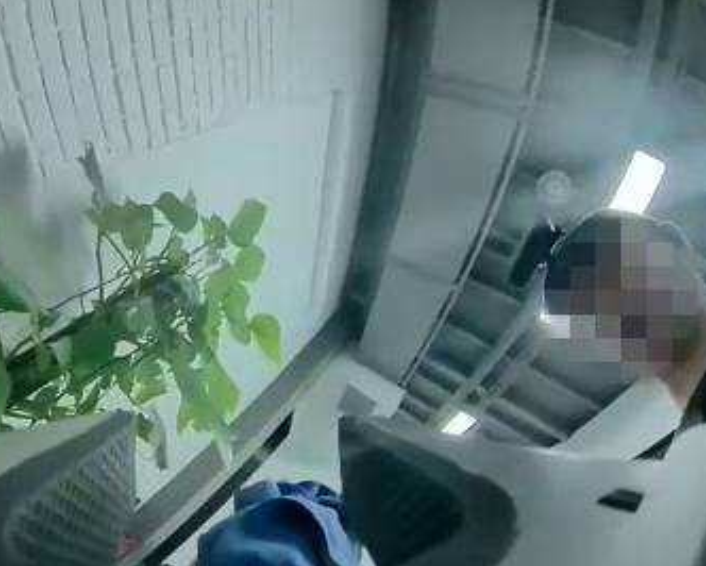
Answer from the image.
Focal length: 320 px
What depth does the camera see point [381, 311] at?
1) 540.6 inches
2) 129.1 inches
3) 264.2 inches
2
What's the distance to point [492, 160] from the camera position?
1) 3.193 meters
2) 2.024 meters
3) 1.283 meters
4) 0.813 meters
2
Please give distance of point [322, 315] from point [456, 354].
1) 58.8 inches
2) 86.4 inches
1
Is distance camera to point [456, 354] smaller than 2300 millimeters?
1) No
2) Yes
1
